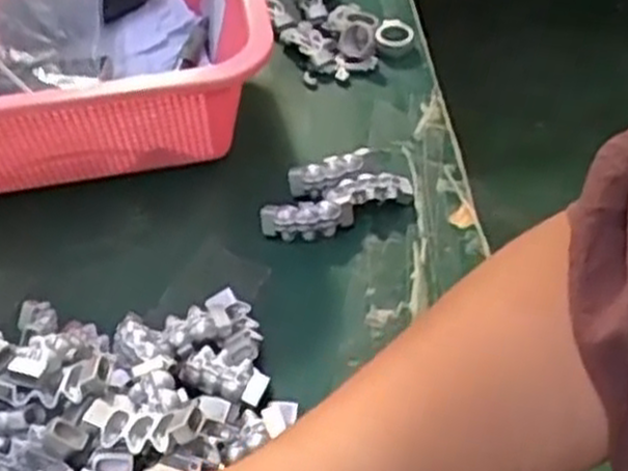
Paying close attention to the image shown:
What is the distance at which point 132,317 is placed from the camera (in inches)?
15.22

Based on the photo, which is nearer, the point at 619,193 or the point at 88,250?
the point at 619,193

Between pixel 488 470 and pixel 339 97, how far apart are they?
0.989ft

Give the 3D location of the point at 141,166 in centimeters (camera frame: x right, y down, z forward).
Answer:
(-9.7, -3.8, 47.0)

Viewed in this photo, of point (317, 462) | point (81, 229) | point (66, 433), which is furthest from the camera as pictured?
point (81, 229)

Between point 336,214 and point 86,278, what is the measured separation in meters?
0.138

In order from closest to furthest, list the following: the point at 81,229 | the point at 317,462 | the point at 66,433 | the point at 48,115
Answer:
1. the point at 317,462
2. the point at 66,433
3. the point at 48,115
4. the point at 81,229

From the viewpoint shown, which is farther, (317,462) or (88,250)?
(88,250)

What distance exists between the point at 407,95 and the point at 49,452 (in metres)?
0.321

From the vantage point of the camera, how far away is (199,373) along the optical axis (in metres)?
0.366

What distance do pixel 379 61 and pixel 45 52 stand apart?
0.685 ft

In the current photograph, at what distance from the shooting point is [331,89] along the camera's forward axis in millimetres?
536

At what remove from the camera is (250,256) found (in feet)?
1.428

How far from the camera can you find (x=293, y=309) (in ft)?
1.324

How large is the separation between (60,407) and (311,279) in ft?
0.459

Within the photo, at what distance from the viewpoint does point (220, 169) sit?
0.485 m

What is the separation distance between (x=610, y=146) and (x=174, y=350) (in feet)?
0.680

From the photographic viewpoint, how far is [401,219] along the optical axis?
45.5 centimetres

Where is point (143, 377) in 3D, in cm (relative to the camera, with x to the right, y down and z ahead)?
(-7.3, 6.1, 34.8)

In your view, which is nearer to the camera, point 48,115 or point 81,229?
point 48,115

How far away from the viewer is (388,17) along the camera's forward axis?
580mm

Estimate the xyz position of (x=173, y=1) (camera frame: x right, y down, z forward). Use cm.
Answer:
(-9.3, -15.4, 56.1)

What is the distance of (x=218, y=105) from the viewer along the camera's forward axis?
438mm
